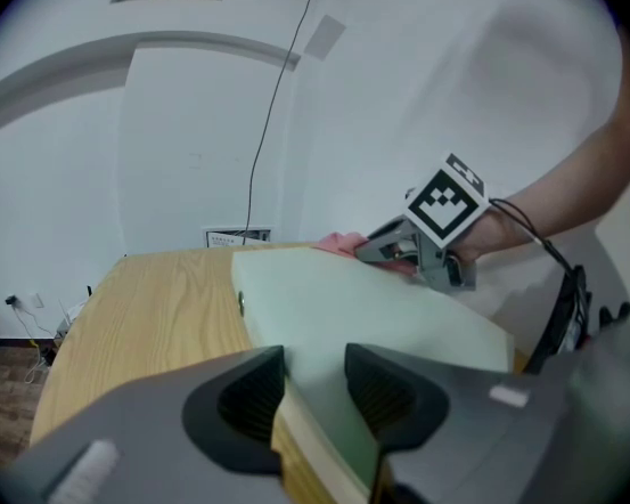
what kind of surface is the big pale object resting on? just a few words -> a light wooden tabletop
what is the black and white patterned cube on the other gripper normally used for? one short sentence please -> its markers let a camera track the gripper's position and orientation.
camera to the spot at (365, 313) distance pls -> roughly 13.5 cm
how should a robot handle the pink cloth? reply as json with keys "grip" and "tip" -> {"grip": "pinch a fold of the fabric between the fingers", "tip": "keep it bunched so it doesn't snag or slip out"}
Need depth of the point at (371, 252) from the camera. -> roughly 24.8 cm
